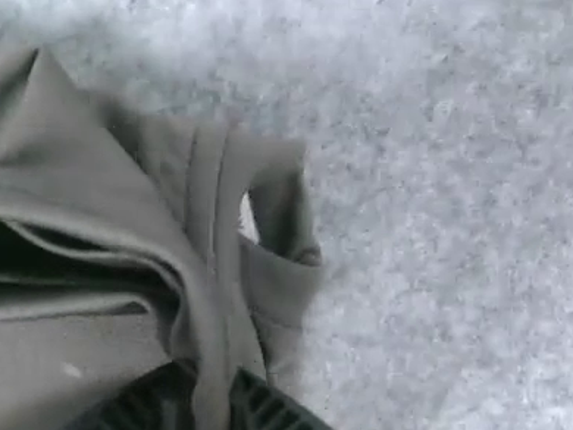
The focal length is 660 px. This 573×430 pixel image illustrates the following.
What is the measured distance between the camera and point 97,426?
4.01 inches

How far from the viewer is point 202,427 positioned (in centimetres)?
11.8

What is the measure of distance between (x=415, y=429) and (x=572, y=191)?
83 mm

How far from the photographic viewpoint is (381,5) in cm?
17.8

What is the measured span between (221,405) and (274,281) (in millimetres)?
54

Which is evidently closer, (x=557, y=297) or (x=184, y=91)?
(x=184, y=91)

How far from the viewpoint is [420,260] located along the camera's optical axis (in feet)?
0.63

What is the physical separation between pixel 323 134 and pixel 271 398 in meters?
0.09

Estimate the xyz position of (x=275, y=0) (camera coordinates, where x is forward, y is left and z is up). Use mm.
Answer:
(174, 3, 54)

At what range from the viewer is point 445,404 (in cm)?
19.9

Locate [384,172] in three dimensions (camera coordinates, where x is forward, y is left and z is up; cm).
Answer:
(18.6, -2.7, 1.2)

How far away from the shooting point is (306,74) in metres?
0.18

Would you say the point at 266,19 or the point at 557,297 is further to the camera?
the point at 557,297

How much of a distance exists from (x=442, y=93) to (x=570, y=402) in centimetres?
10.3

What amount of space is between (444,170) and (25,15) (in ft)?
0.38

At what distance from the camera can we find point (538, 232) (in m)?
0.20

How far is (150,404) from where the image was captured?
110 millimetres

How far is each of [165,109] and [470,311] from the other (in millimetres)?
105

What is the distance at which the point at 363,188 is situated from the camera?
18.5 centimetres

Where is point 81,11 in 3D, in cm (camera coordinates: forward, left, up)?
(16.6, 5.1, 5.0)

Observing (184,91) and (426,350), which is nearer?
(184,91)
